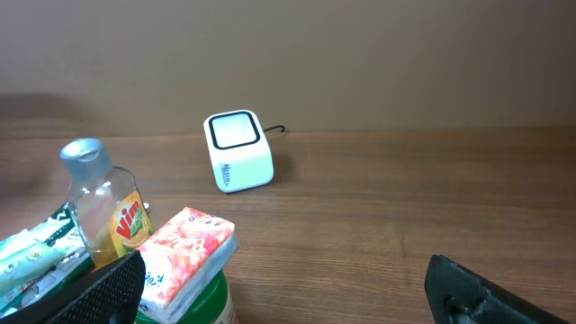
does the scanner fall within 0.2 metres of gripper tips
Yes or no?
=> No
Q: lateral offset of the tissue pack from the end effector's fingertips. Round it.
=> Left by 0.07 metres
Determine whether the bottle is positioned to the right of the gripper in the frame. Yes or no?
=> No
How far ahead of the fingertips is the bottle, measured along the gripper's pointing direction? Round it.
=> 0.13 metres
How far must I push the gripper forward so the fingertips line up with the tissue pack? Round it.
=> 0.07 metres
